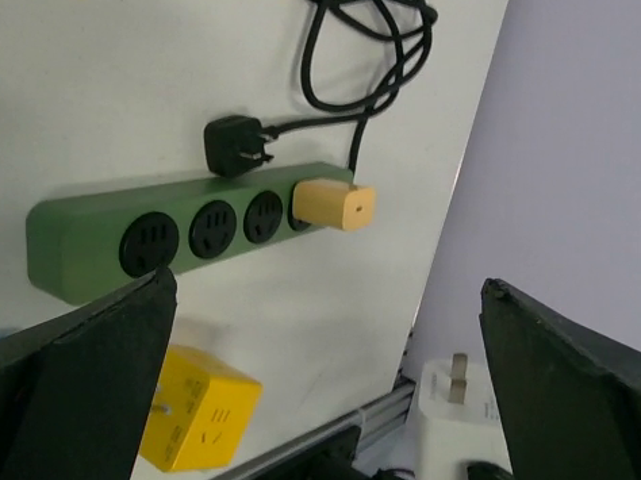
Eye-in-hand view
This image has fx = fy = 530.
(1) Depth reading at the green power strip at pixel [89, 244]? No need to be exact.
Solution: Approx. 0.25m
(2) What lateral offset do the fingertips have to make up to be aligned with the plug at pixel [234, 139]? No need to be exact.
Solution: 0.07m to the left
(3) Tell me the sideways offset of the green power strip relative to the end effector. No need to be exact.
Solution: 0.12m to the left
